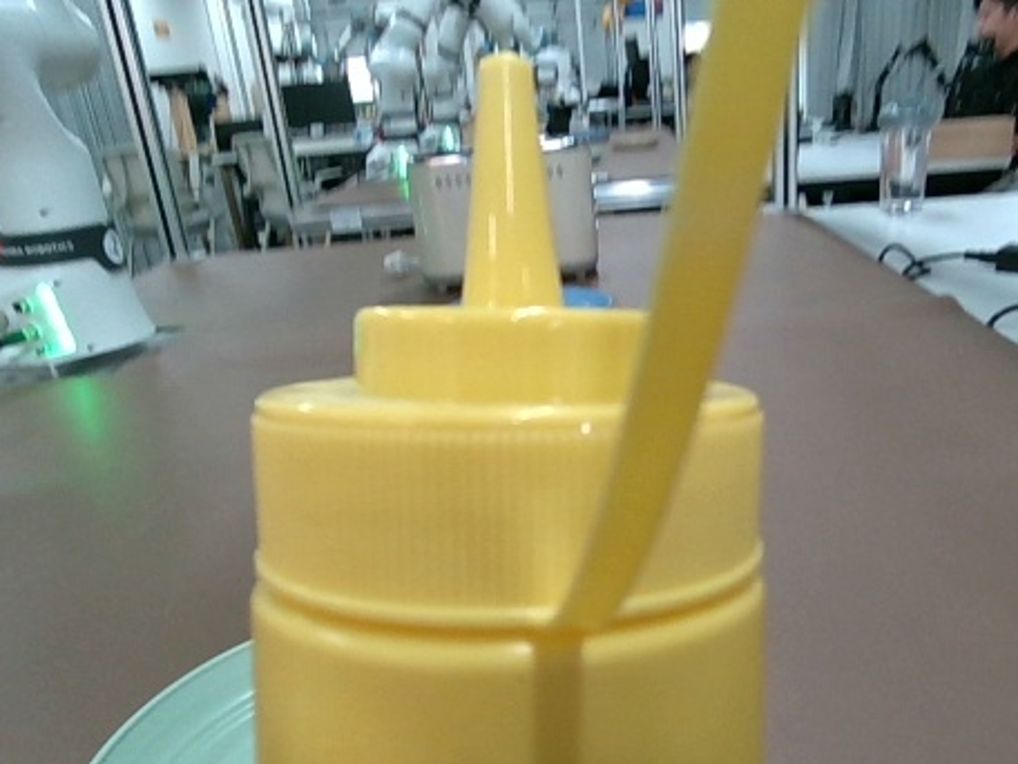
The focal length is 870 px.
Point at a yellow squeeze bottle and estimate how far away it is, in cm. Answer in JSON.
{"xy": [512, 677], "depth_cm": 8.1}
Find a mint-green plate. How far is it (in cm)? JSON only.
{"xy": [155, 753], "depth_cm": 34.9}
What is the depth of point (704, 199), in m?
0.062
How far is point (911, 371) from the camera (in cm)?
74.7
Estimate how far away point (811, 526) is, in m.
0.512
